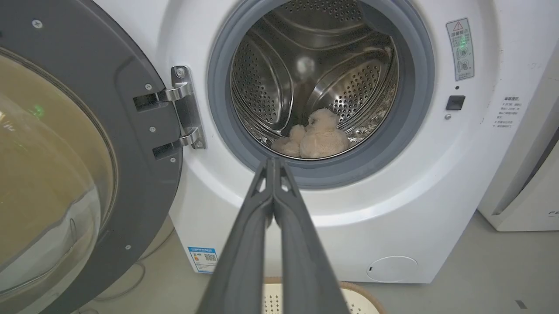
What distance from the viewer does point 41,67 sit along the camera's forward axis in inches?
8.01

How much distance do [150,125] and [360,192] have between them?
0.373 meters

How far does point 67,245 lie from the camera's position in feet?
0.689

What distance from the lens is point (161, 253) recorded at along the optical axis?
66.6 centimetres

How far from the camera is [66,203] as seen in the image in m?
0.200

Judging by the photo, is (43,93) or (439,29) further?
(439,29)

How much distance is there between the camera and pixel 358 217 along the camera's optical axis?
1.376 feet

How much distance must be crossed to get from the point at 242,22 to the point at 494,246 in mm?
904

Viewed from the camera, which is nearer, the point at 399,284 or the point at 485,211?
the point at 399,284

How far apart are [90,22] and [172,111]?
0.133 metres

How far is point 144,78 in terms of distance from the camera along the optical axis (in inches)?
10.57

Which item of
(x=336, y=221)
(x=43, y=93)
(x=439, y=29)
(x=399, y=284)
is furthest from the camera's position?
(x=399, y=284)

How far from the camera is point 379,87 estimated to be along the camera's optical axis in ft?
2.076

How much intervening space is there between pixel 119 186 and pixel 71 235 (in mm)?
90

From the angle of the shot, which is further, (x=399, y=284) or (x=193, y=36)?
(x=399, y=284)

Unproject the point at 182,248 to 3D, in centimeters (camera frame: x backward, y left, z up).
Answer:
(-67.6, 30.2, -31.1)

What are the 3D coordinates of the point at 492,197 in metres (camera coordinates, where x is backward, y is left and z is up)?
(-0.649, -0.693, -0.147)

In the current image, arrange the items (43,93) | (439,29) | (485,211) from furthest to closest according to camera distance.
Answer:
(485,211) > (439,29) > (43,93)

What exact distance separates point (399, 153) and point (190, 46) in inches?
14.67

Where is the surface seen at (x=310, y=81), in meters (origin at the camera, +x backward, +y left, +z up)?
(-0.646, -0.101, 0.215)

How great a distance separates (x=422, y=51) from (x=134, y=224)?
48.5 centimetres

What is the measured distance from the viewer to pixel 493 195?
2.121ft

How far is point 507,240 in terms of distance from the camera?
0.616 m
